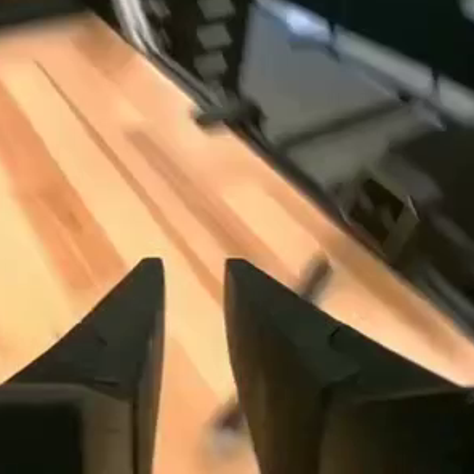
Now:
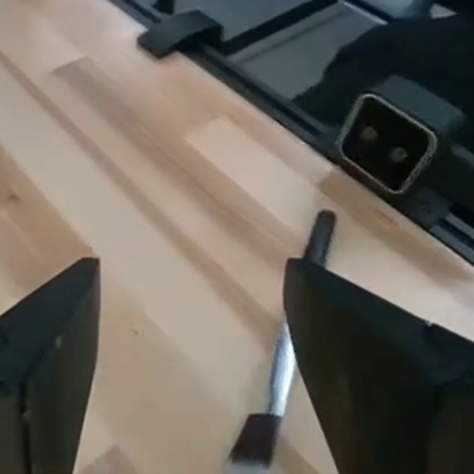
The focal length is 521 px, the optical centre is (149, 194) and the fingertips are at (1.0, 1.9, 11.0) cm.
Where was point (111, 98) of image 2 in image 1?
[164, 157]
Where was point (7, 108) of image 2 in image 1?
[80, 156]
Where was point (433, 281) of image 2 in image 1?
[400, 320]
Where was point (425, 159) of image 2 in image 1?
[410, 225]
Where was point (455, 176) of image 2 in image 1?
[435, 241]
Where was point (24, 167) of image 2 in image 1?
[85, 200]
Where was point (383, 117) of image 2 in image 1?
[377, 189]
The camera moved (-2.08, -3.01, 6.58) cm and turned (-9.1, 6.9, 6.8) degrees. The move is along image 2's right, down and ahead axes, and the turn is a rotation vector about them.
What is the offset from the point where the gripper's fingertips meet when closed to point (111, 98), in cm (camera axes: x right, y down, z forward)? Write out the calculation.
Same point in image 1: (164, 157)
Lens distortion: small
Without the rotation = (164, 157) rotated by (9.1, -6.9, -6.8) degrees = (91, 74)
Disparity in y = 74 - 98 = -24 px
Pixels from centre = 74 - 194 = -120 px
Depth = (focal length * move down - pixels from centre * move ahead) / disparity = (521 * (-3.01) - (-120) * 6.58) / (-24) = (-1568.21 - (-789.6)) / (-24) = -778.61 / (-24) = 32.4 cm
Right of the camera = (x - centre x) * depth / focal length = (111 - 149) * 32.4 / 521 = -2.4 cm
Down from the camera = (y - centre y) * depth / focal length = (98 - 194) * 32.4 / 521 = -6.0 cm
From the fingertips = (right, down, depth) - fingertips = (-2.4, -6.0, 32.4) - (1.0, 1.9, 11.0) = (-3.4, -7.9, 21.4) cm
Between the fingers? no
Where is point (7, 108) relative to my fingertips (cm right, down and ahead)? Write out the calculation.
Same point in image 1: (80, 156)
Lens distortion: small
Without the rotation = (80, 156) rotated by (9.1, -6.9, -6.8) degrees = (3, 82)
Disparity in y = 82 - 108 = -26 px
Pixels from centre = 82 - 194 = -112 px
Depth = (focal length * move down - pixels from centre * move ahead) / disparity = (521 * (-3.01) - (-112) * 6.58) / (-26) = (-1568.21 - (-736.96)) / (-26) = -831.25 / (-26) = 32.0 cm
Right of the camera = (x - centre x) * depth / focal length = (7 - 149) * 32.0 / 521 = -8.7 cm
Down from the camera = (y - centre y) * depth / focal length = (108 - 194) * 32.0 / 521 = -5.3 cm
From the fingertips = (right, down, depth) - fingertips = (-8.7, -5.3, 32.0) - (1.0, 1.9, 11.0) = (-9.7, -7.2, 21.0) cm
Between the fingers? no
